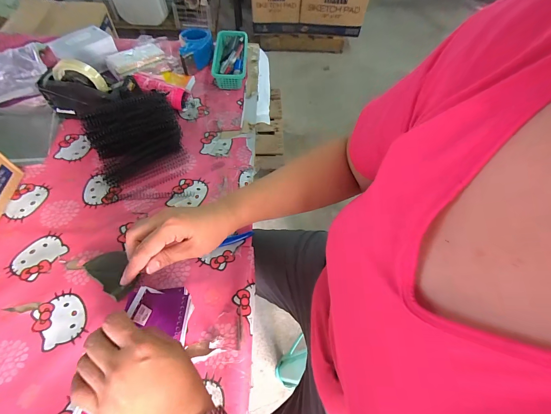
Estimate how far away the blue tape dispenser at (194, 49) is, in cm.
79.6
